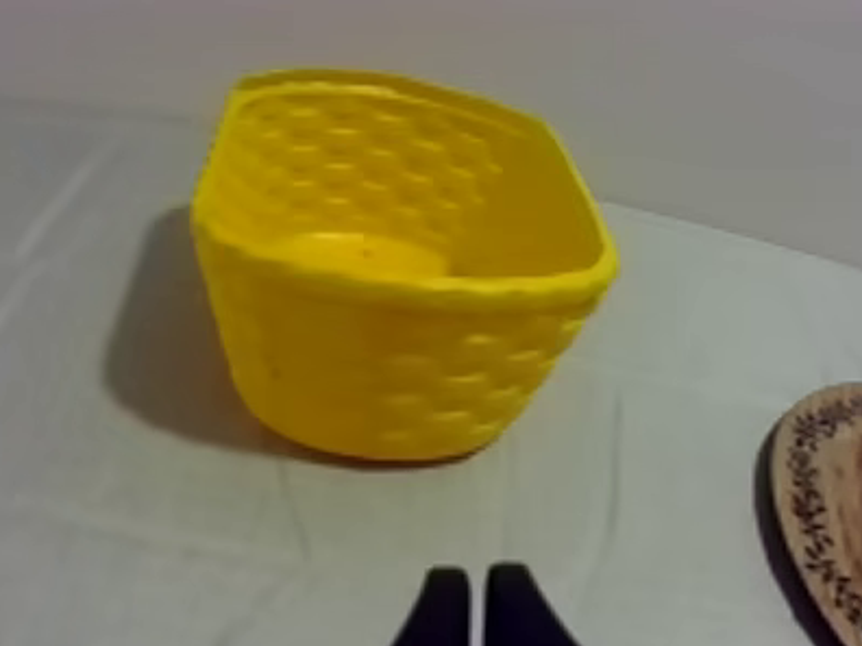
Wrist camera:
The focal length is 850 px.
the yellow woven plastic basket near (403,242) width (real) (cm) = 17.6
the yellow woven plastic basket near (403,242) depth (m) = 0.556
